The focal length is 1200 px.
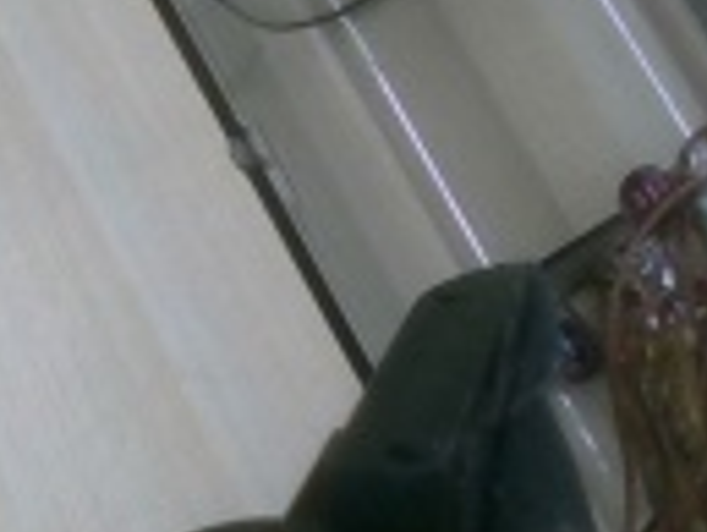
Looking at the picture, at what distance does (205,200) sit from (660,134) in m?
0.08

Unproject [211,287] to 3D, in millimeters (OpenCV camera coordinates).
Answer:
(-22, 4, 206)

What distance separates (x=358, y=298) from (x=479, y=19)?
0.05 meters

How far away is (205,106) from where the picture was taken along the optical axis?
21.0cm

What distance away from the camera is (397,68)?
0.646 ft

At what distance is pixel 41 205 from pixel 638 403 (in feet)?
0.37

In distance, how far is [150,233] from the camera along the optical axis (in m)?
0.21

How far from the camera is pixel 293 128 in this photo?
0.668 feet

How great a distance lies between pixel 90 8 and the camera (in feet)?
0.72

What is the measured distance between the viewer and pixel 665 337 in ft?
0.47

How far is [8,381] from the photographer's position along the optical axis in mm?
217

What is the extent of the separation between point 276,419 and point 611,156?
0.222 ft

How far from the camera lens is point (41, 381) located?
0.705 feet

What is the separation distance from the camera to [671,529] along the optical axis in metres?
0.14

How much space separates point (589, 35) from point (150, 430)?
95 mm

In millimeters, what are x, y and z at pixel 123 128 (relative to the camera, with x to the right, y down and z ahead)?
(-36, -23, 214)

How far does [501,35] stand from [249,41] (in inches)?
1.70

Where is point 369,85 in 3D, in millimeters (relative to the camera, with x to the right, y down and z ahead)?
(3, -29, 199)
